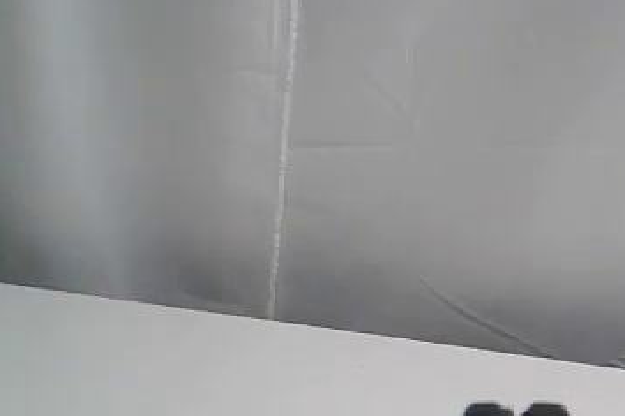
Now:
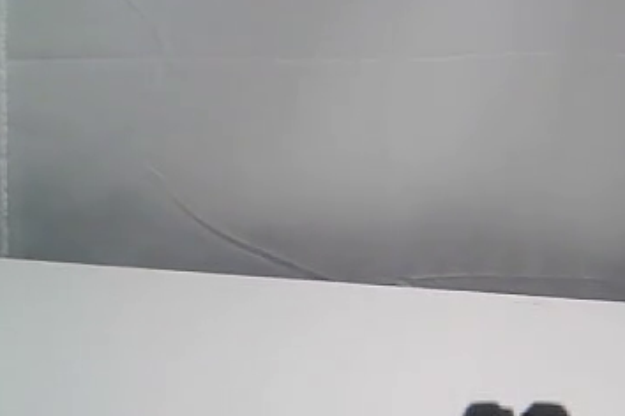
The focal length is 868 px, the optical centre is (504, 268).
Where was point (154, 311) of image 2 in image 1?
[396, 379]
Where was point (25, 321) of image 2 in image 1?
[291, 382]
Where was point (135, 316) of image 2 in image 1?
[380, 383]
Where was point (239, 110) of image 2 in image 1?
[477, 194]
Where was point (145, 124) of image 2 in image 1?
[395, 205]
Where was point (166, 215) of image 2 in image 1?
[407, 287]
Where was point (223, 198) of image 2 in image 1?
[457, 273]
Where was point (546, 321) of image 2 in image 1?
out of view
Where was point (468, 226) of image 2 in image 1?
out of view
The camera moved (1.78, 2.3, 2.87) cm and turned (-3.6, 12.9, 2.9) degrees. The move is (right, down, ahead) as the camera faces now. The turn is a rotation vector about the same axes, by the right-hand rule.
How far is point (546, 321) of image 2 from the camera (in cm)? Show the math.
In image 1: out of view, so can't triangulate
Estimated depth ≈ 70.1 cm
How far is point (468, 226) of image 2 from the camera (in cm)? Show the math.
In image 1: out of view, so can't triangulate
Estimated depth ≈ 81.9 cm
